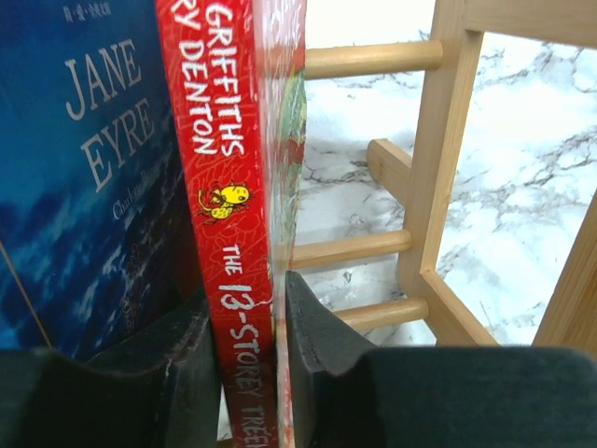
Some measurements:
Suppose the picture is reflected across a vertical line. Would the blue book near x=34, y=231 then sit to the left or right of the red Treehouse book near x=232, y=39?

right

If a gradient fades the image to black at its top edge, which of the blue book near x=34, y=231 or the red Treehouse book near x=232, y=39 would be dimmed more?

the red Treehouse book

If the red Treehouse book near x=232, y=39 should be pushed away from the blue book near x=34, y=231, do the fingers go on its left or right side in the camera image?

left

